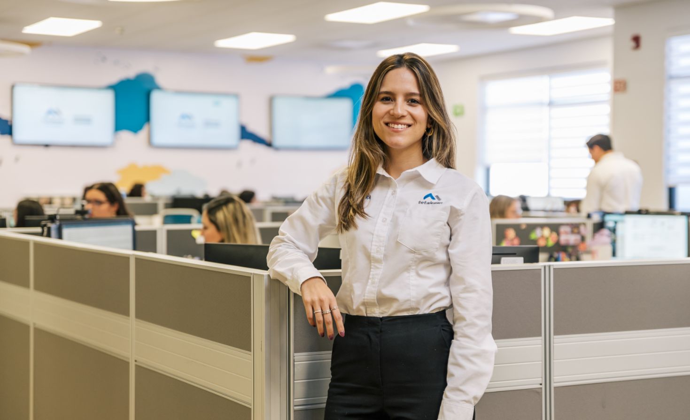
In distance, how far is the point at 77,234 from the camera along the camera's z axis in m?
3.49

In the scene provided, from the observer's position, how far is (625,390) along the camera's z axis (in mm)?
2129

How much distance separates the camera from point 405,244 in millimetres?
1604

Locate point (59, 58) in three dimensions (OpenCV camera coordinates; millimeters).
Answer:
(-3667, -1948, 10250)

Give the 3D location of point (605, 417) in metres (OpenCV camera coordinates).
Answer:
(0.69, 0.55, 2.11)

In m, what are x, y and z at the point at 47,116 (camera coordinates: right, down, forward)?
(-3.79, -1.20, 10.18)

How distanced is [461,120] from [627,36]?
4052mm

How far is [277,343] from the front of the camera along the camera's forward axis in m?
1.78

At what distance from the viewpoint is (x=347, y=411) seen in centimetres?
162

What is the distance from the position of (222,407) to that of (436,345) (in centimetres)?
62

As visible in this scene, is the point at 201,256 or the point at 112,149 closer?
the point at 201,256

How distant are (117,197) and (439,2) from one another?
3.93 meters

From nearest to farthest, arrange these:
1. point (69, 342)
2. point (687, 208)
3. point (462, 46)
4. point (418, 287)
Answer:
point (418, 287) < point (69, 342) < point (687, 208) < point (462, 46)

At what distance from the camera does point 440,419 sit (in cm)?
156

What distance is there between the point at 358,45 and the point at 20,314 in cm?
719

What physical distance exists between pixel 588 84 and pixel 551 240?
17.6ft

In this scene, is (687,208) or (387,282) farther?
(687,208)

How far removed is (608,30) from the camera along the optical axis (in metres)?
8.98

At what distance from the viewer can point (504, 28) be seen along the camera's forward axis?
745cm

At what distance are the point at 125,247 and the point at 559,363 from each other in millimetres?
2415

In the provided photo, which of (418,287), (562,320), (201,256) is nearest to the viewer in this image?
(418,287)

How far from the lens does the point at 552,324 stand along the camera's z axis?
6.72 ft

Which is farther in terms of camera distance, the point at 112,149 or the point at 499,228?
the point at 112,149
